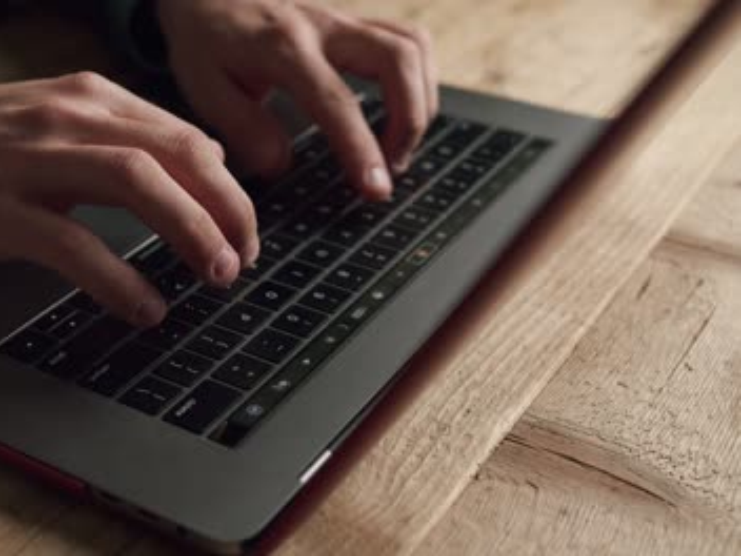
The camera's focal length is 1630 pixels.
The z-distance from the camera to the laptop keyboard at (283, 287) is 26.3 inches.
